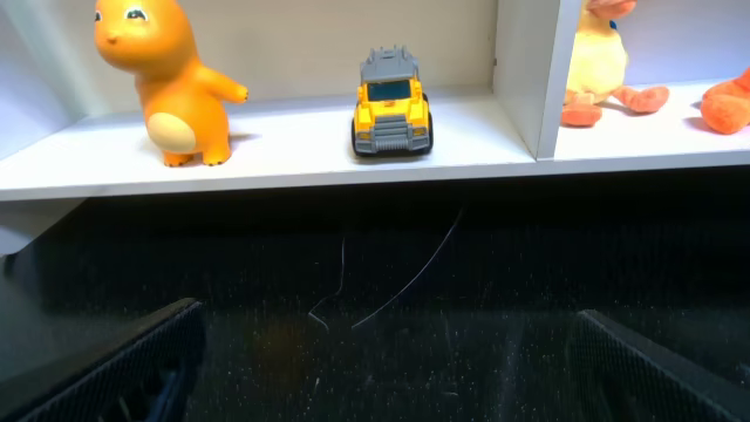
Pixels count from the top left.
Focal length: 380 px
What's the length of the vector from the toy truck at pixel <391, 123> to the yellow plush duck at pixel <600, 56>? A rough figure will do. Tell me briefly.
Answer:
They're about 8 inches apart.
what is distance of the toy truck at pixel <391, 123> to the camera
A rough figure will do. Tell me briefly.
Answer:
Somewhere near 11 inches.
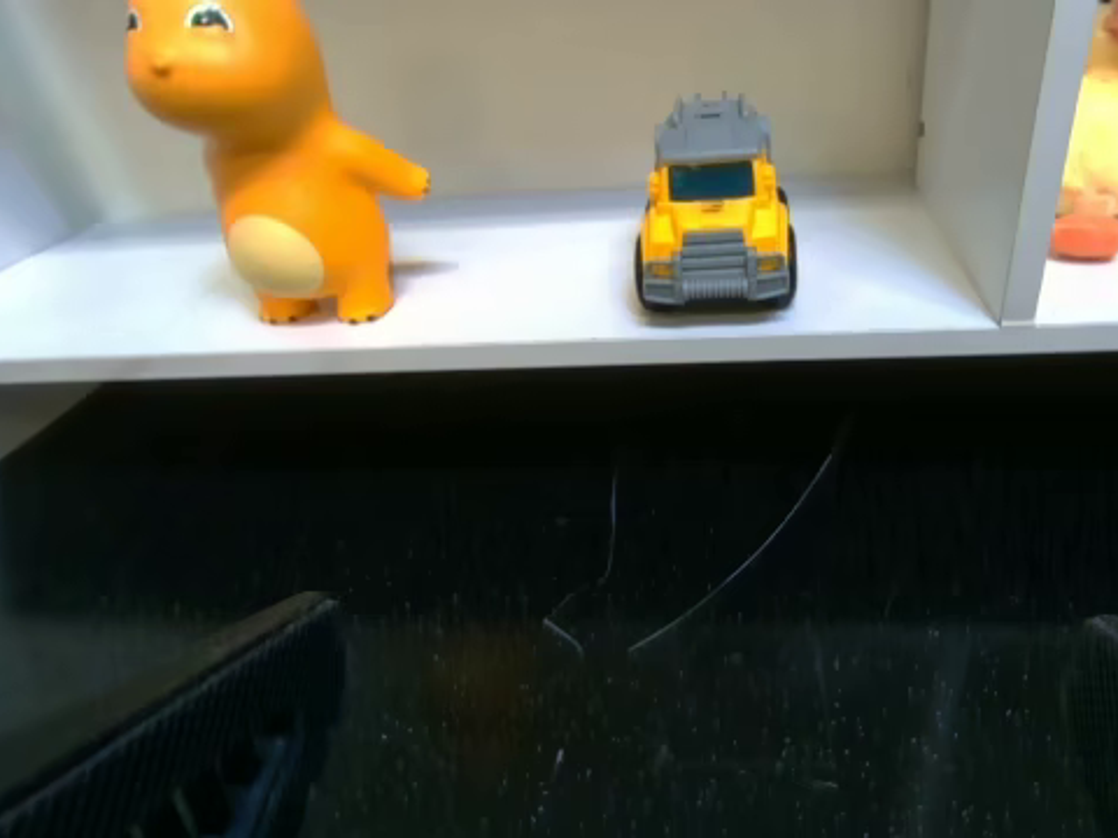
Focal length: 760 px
what is distance of the toy truck at pixel <716, 245> to the camera
A rough figure will do. Tell me briefly.
Answer:
Somewhere near 11 inches.
